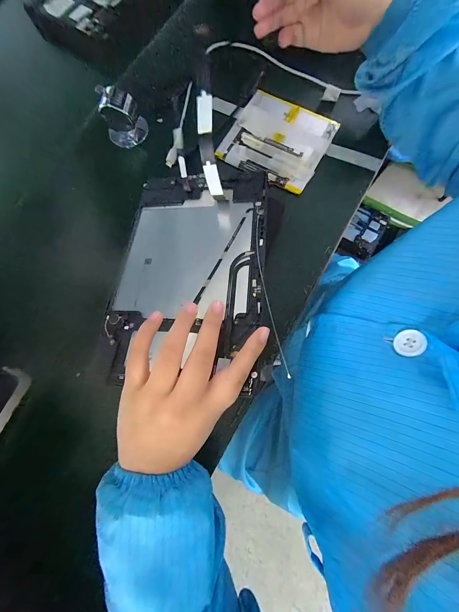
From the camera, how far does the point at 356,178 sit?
1.057 feet

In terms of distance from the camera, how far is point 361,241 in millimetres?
860

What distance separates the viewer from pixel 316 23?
0.26 meters

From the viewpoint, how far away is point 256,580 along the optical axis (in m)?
0.81

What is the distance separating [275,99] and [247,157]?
105mm

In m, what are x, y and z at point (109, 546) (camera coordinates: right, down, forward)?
(-0.078, 0.156, 0.172)

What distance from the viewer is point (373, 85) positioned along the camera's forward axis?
0.941 feet

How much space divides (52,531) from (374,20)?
63.1 cm

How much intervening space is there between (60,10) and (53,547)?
72.8cm

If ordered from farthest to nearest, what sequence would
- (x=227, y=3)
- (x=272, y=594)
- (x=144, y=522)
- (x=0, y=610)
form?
(x=272, y=594) → (x=227, y=3) → (x=0, y=610) → (x=144, y=522)

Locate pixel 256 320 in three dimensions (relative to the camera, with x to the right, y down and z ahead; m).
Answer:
(0.023, 0.012, 0.216)

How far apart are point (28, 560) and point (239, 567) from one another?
846 millimetres

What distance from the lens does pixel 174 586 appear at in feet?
0.58

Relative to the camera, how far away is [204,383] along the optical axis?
0.598 ft

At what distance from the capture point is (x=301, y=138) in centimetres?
34.0

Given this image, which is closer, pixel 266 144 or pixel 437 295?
pixel 437 295

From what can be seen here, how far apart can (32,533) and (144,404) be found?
0.24 metres

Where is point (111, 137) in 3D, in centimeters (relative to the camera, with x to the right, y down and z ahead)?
(-16.6, -23.8, 35.8)

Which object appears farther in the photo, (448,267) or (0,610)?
(0,610)

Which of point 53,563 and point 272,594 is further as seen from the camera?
point 272,594

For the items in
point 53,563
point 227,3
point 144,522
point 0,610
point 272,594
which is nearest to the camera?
point 144,522

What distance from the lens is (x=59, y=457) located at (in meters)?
0.37

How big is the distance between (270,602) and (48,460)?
0.87 metres
